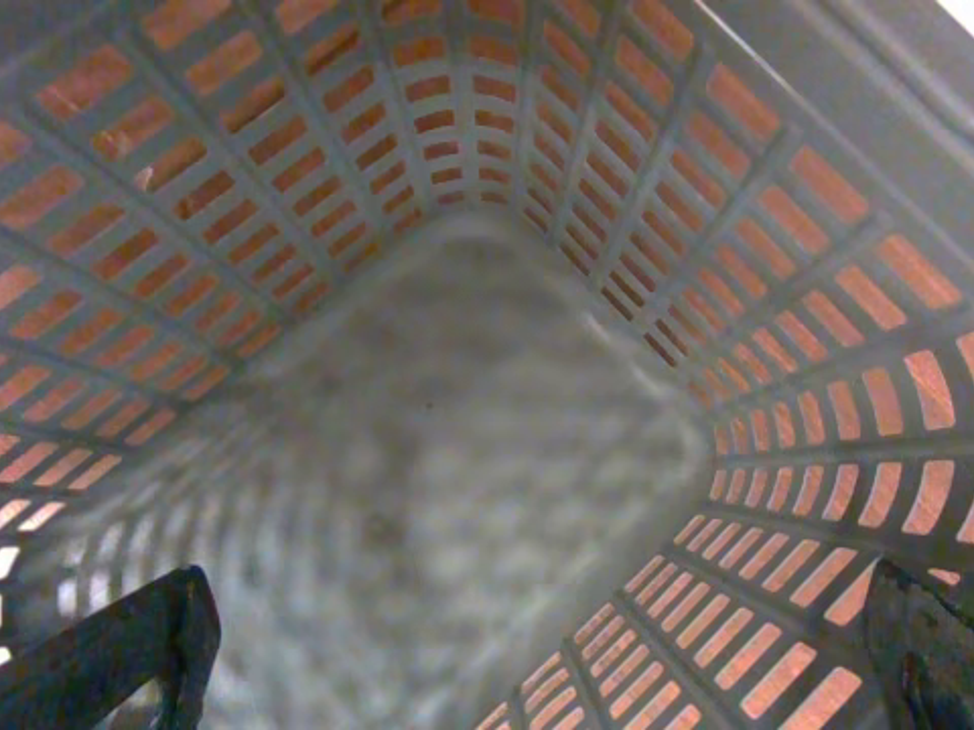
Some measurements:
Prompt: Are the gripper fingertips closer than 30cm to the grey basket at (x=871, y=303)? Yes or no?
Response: Yes.

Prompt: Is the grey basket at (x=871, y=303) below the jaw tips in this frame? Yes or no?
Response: No.

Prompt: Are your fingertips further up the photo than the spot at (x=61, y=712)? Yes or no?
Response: Yes.

